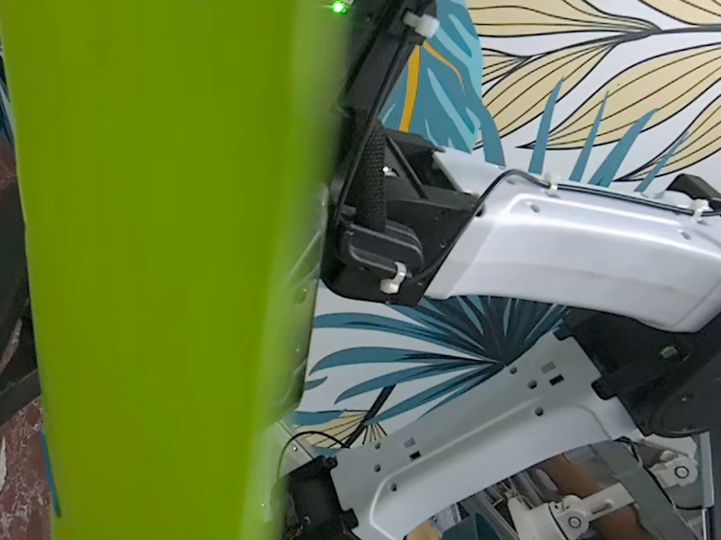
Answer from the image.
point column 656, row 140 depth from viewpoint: 0.78 m
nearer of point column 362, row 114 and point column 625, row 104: point column 362, row 114
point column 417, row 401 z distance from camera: 0.89 m
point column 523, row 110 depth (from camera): 0.75 m
